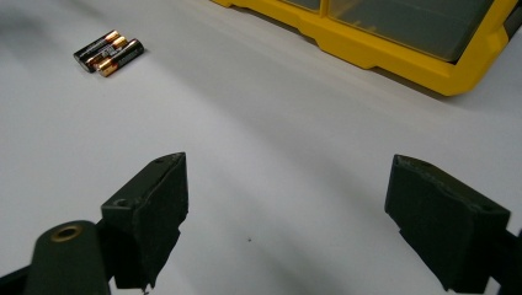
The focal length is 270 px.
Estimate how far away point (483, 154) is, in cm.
17.2
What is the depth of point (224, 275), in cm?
13.9
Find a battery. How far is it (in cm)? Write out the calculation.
Pixel: (131, 52)
Edges: (98, 72), (140, 44)
Span in the image = √((140 - 98)² + (72 - 44)²) = 50 px
True span ≈ 4.9 cm
Distance from the camera = focal length × true span / span in the image = 270 × 4.9 / 50 = 26.5 cm
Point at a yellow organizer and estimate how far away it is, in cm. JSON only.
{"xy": [436, 41], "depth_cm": 19.4}
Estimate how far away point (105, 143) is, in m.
0.203
